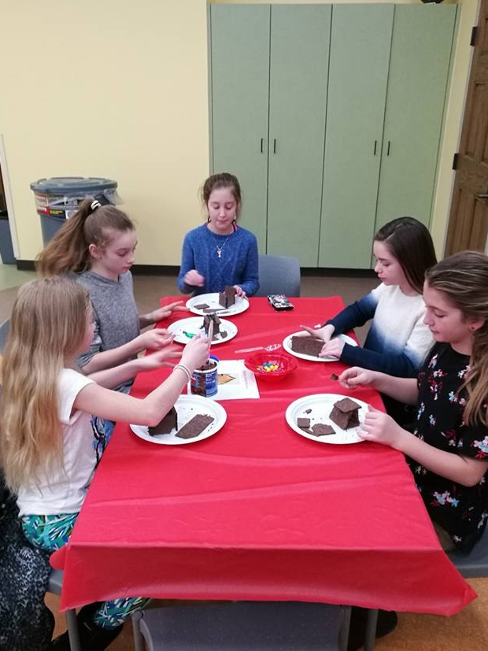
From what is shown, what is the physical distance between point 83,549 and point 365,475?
63 cm

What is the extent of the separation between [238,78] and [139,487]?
4237mm

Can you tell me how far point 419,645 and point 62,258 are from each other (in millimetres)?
1774

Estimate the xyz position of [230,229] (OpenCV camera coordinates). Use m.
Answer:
(-0.07, -0.46, 2.71)

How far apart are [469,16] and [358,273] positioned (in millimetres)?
2195

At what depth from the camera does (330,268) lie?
17.5ft

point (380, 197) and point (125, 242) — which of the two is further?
point (380, 197)

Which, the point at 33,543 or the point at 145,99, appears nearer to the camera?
the point at 33,543

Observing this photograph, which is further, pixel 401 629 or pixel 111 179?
pixel 111 179

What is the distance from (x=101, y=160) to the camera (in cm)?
507

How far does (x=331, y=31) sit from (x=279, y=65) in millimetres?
475

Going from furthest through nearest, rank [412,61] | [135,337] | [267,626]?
[412,61] > [135,337] > [267,626]

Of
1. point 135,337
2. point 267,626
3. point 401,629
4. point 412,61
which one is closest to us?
point 267,626

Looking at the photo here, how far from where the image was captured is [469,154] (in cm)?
425

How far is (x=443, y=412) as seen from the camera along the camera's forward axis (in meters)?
1.45

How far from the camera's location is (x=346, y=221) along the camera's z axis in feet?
16.8

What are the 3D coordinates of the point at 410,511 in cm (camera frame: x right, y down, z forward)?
(35, 39, 118)

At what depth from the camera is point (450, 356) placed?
1494mm

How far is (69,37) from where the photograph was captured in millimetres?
4742

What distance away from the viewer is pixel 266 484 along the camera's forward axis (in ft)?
4.13

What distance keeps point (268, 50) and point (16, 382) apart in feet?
13.5

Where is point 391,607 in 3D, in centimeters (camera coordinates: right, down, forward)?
(31, 59, 115)

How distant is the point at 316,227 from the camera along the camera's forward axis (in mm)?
5141
